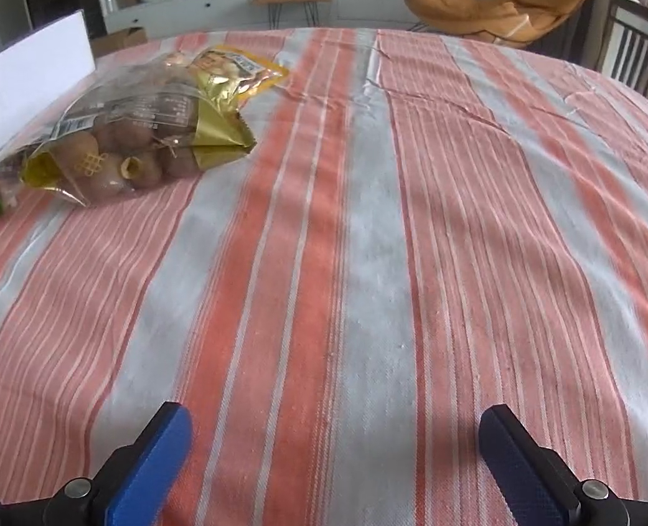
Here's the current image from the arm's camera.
The distance of the worktop at 375,277 from the spot at 366,206 is about 0.043 m.
Relative to the spot at 589,485, the spot at 75,380 is further back by 0.056 m.
distance from the spot at 281,498 to the spot at 617,345 is roughly 0.140 m
Seen from the camera, the worktop at 375,277 lies at a depth of 0.144 m.
The spot at 617,345 is at a depth of 0.119 m.
The spot at 366,206 is more remote from the camera than the spot at 281,498 by 0.082 m.
The picture puts the spot at 493,140 at a depth of 0.220 m.
